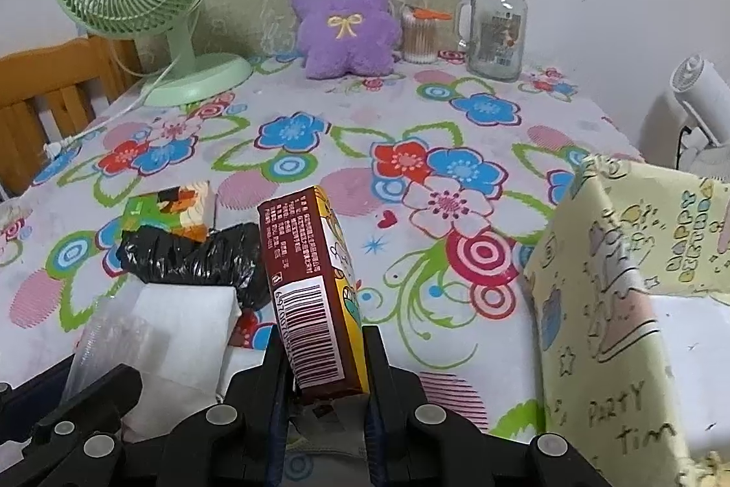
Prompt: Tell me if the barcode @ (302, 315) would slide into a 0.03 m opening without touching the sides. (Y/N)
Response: Y

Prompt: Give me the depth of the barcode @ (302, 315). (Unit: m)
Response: 0.100 m

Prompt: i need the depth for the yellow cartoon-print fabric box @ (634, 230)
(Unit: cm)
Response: 16.6 cm

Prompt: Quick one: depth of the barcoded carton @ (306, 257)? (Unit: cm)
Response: 11.2 cm

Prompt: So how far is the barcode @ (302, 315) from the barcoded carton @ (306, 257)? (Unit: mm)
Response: 19 mm

